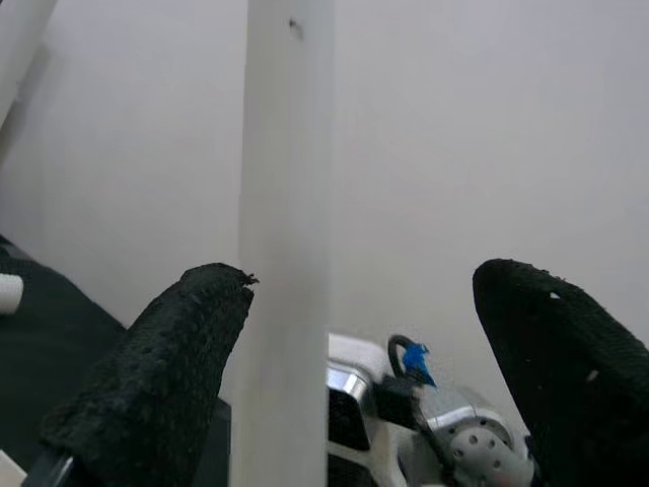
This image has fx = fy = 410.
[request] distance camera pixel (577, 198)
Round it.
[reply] Measured from the camera, pixel (577, 198) is 19 inches away.
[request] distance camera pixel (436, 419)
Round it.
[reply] Measured from the camera, pixel (436, 419) is 10 inches away.
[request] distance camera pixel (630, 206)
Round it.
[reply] Measured from the camera, pixel (630, 206) is 19 inches away.
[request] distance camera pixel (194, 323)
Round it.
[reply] Measured from the camera, pixel (194, 323) is 3 inches away.
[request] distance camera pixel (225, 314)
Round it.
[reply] Measured from the camera, pixel (225, 314) is 3 inches away.
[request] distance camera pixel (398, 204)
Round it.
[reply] Measured from the camera, pixel (398, 204) is 21 inches away.
